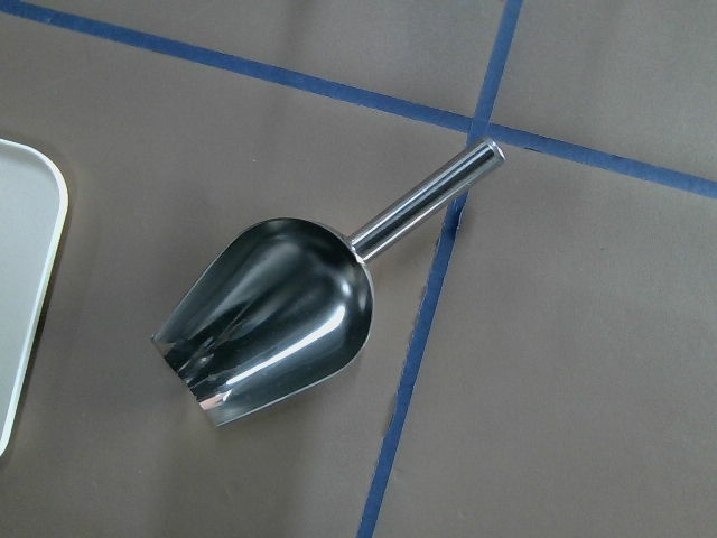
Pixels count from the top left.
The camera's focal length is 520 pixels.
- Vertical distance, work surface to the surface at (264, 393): 0.8 inches
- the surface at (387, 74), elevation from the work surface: 0.0 inches
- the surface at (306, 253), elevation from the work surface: 1.2 inches
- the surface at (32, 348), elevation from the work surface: 0.0 inches
